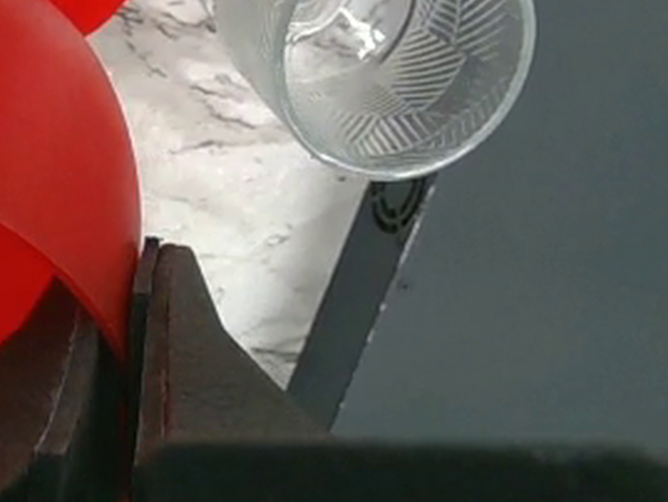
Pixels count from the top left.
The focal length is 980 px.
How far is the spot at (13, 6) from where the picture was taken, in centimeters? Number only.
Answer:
13.9
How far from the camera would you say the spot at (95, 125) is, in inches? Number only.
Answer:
5.4
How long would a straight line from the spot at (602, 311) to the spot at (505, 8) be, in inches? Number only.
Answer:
6.9
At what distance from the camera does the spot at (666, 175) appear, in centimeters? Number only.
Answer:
37.3
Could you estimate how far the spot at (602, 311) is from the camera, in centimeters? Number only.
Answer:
39.3
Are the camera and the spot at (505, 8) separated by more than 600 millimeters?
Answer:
No.
